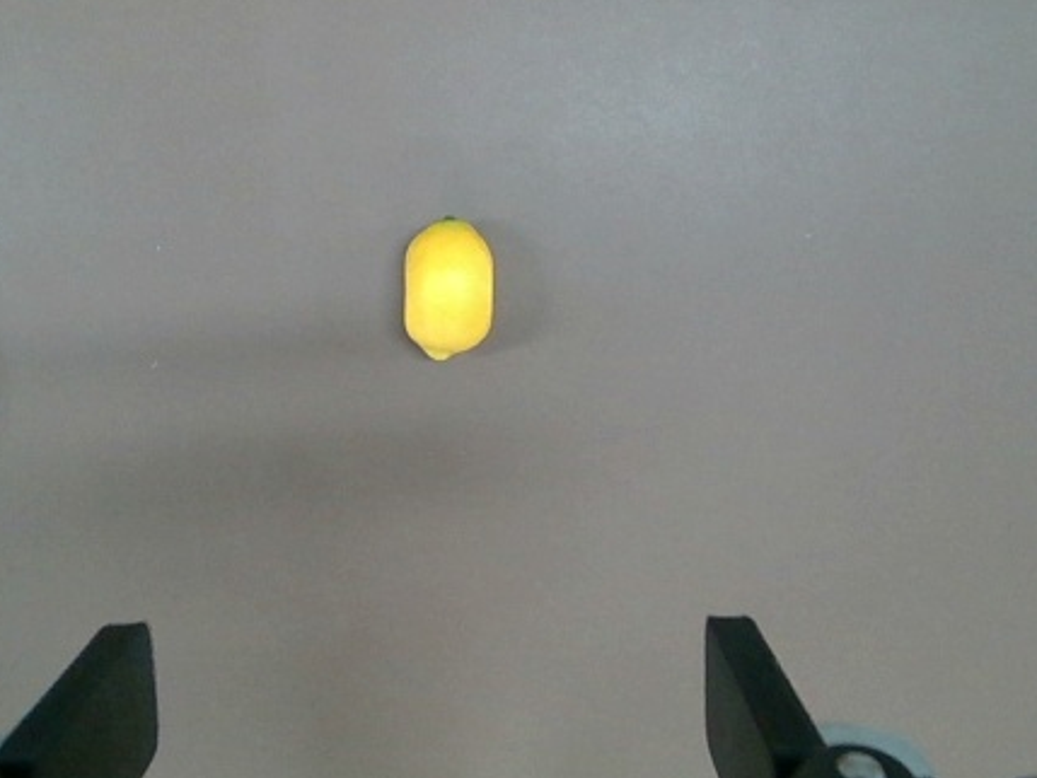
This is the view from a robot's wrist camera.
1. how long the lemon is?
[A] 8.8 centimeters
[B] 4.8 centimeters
[A] 8.8 centimeters
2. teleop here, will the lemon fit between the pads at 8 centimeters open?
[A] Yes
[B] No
[A] Yes
